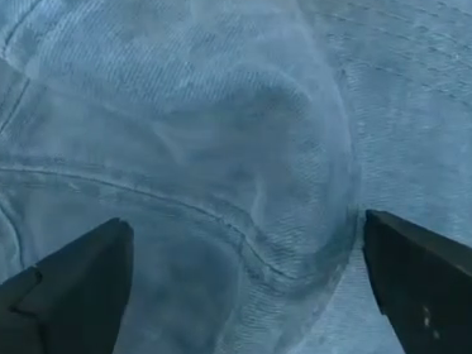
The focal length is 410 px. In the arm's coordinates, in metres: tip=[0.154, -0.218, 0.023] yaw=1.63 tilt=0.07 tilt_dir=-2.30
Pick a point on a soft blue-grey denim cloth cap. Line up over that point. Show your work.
Soft blue-grey denim cloth cap: at (219, 135)
Where the gripper would land: (245, 212)
Error right in the picture ≈ -0.008 m
Error up in the picture ≈ 0.021 m
Picture right, in the arm's axes = (cos(yaw), sin(yaw)) = (cos(1.63), sin(1.63)) = (-0.059, 0.998)
Picture up, in the arm's axes = (-sin(yaw), cos(yaw)) = (-0.998, -0.059)
Move = error right * picture right + error up * picture up = -0.008 * (-0.059, 0.998) + 0.021 * (-0.998, -0.059) = (-0.020, -0.009) m
Target = tip + move = (0.154, -0.218) + (-0.020, -0.009) = (0.134, -0.227) m
Length of the move = sqrt((-0.020)^2 + (-0.009)^2) = 0.022 m
Lined up before the move (within 0.02 m)? 0.022 >= 0.02, so no
